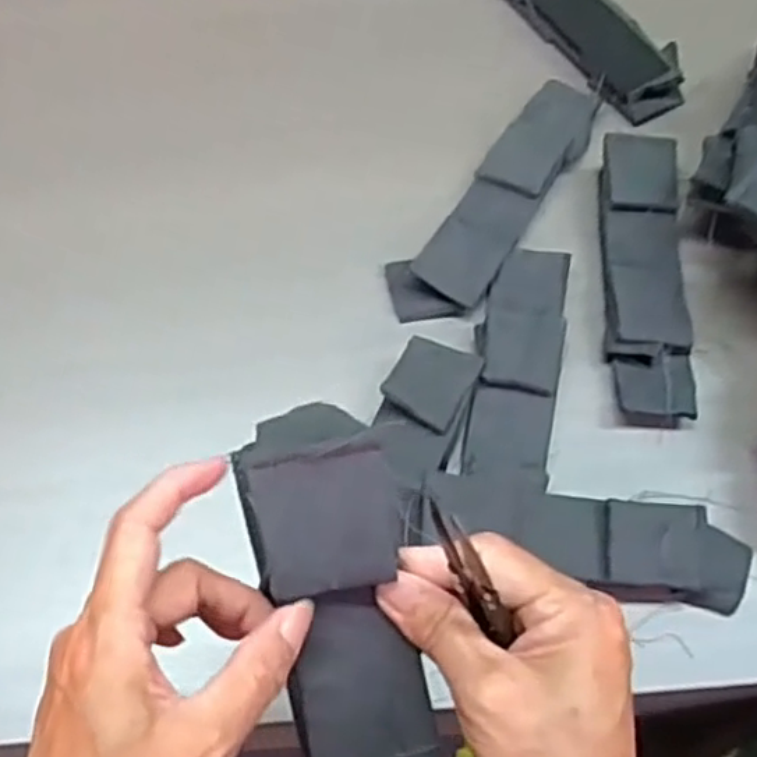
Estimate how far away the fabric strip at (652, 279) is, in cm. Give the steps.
Edges: (636, 133), (652, 426)
True size ~ 17.6 cm
Size in the image = sqrt((652 - 636)**2 + (426 - 133)**2) = 293 px
Focal length ~ 880 px
Depth = focal length * true size / size in the image = 880 * 17.6 / 293 = 52.9 cm
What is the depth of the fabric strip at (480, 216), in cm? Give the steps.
Edges: (596, 94), (402, 320)
True size ~ 19.0 cm
Size in the image = sqrt((596 - 402)**2 + (320 - 94)**2) = 298 px
Depth = focal length * true size / size in the image = 880 * 19.0 / 298 = 56.1 cm
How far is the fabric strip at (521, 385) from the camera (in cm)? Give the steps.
Edges: (530, 250), (502, 480)
True size ~ 13.5 cm
Size in the image = sqrt((530 - 502)**2 + (480 - 250)**2) = 232 px
Depth = focal length * true size / size in the image = 880 * 13.5 / 232 = 51.2 cm
